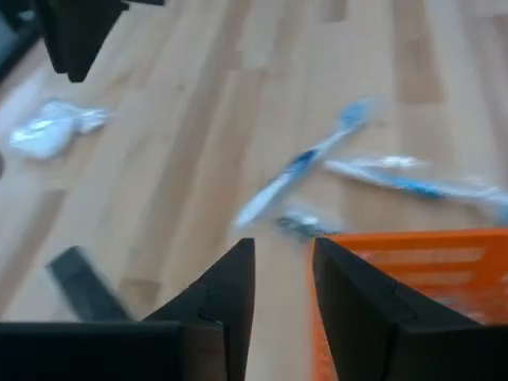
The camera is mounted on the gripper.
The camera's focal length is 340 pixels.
From the gripper's perspective, how far above or below its aim is the toothbrush located at [356, 114]?
Answer:
Up 1.4 cm
From the gripper's perspective, how far above or below its aim is the orange tray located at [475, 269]?
Answer:
Down 5.4 cm
How far does the TCP still need to travel forward to reach the level of the orange tray?
Answer:
Approximately 7.5 cm
Would you say the toothbrush located at [356, 114] is left or right of the gripper?
Answer:
Right
After going 10 cm forward, am I still short of the toothbrush located at [356, 114]?
Answer:
Yes
